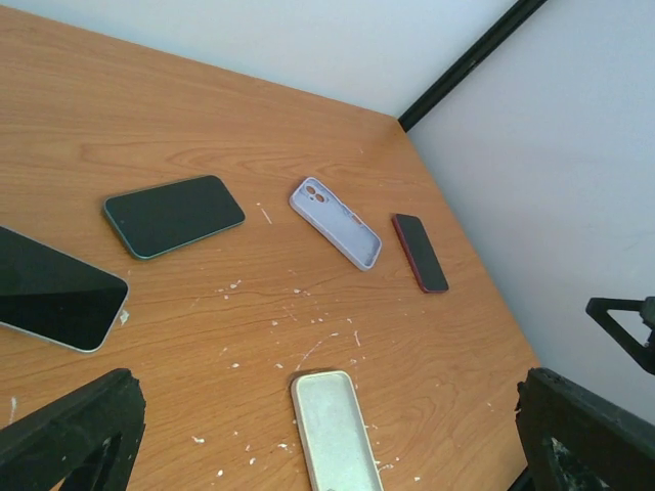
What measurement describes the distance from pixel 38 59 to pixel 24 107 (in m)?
0.077

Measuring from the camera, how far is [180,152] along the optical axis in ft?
1.564

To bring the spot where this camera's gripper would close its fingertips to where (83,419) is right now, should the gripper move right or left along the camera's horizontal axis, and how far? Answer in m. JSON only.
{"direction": "left", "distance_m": 0.046}

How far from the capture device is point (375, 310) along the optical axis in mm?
541

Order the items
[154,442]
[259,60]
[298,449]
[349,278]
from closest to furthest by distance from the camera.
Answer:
[154,442] < [298,449] < [349,278] < [259,60]

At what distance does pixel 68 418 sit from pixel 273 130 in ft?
1.921

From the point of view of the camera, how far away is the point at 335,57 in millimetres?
704

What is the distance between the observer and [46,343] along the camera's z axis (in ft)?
0.976

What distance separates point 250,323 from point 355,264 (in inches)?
7.83

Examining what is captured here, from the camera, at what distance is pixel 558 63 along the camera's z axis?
0.739 m

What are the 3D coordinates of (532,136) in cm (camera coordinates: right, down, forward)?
(40.6, -21.5, 77.4)

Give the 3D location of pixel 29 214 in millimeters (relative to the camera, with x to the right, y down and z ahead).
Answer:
(-251, -28, 337)

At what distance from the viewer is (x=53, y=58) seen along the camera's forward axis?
17.16 inches

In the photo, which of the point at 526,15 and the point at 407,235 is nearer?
the point at 407,235

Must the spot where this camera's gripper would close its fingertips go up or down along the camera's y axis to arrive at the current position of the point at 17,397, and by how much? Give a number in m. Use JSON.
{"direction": "down", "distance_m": 0.069}

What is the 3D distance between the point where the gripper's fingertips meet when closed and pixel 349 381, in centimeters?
36.3

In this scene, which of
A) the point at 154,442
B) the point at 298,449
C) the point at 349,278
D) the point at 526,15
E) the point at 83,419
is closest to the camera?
the point at 83,419

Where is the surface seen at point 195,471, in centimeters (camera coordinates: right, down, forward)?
(-10.1, 17.7, 31.4)

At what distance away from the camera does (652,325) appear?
25.9 centimetres

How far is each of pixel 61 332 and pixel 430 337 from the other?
459 mm

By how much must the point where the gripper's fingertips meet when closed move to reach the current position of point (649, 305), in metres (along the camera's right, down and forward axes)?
(0.213, 0.004, 0.166)

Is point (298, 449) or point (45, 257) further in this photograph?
point (298, 449)

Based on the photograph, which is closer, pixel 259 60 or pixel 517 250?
pixel 259 60

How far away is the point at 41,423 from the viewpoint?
0.214ft

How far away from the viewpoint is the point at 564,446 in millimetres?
77

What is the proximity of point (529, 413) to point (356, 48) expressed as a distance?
0.730 metres

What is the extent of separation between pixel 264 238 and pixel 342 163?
26.1cm
